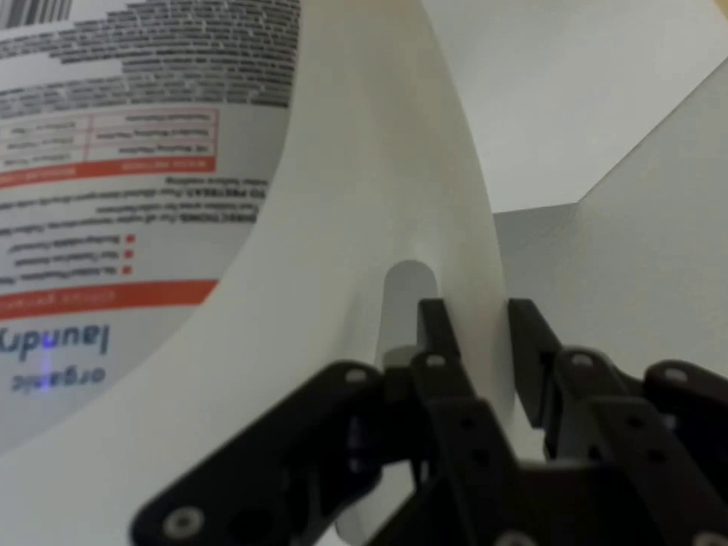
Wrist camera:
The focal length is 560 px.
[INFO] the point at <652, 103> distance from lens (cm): 55
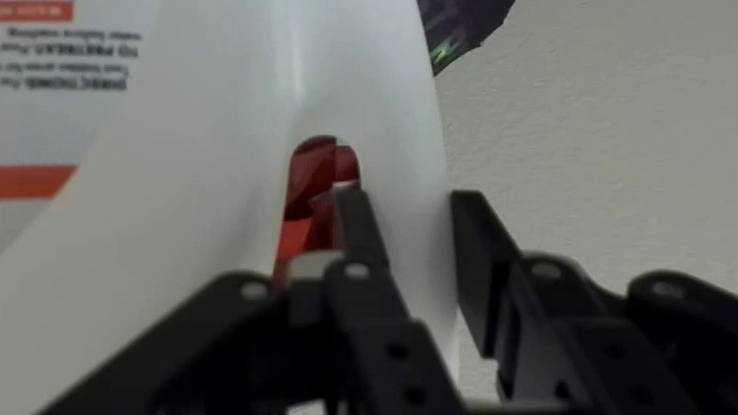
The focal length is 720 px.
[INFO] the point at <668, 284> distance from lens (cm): 13
